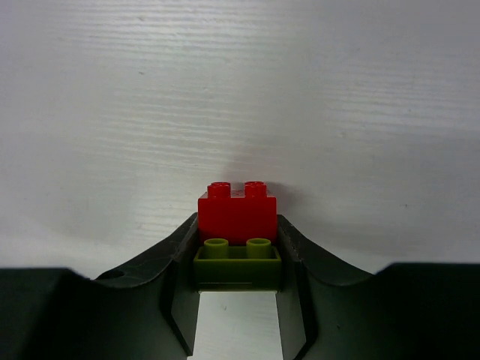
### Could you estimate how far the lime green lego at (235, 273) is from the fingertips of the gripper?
roughly 1.7 inches

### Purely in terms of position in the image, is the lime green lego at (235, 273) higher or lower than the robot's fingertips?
lower

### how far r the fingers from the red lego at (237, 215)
roughly 1.0 inches

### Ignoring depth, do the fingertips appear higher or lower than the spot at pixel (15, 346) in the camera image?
higher

